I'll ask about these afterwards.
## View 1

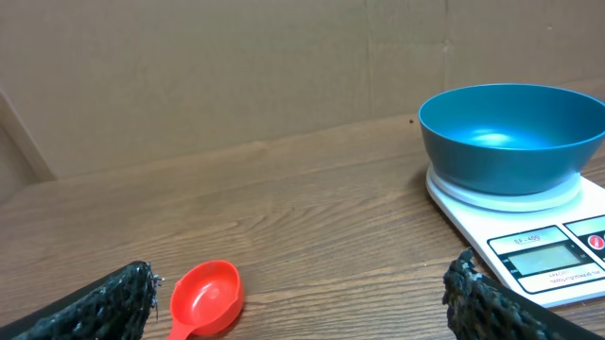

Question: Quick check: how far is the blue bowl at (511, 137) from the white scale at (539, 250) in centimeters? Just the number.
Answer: 16.5

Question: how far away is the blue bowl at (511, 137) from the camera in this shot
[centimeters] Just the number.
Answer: 37.4

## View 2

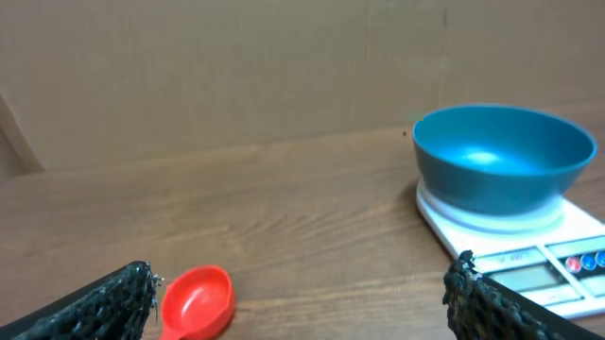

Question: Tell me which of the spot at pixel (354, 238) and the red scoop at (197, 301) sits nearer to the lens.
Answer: red scoop at (197, 301)

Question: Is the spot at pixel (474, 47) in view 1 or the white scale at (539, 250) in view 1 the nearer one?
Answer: white scale at (539, 250) in view 1

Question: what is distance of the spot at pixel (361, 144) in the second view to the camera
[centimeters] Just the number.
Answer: 56.8

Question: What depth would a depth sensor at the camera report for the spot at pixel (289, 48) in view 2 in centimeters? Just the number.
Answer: 53.8

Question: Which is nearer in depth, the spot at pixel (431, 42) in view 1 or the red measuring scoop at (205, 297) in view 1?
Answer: red measuring scoop at (205, 297) in view 1

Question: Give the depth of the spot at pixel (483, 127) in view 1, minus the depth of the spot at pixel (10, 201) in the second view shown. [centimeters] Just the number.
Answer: -12.8

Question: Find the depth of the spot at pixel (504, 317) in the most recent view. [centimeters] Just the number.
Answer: 7.1

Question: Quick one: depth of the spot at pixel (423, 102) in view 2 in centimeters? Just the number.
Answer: 60.8

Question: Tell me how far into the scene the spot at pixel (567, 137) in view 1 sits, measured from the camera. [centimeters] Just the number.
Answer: 32.5

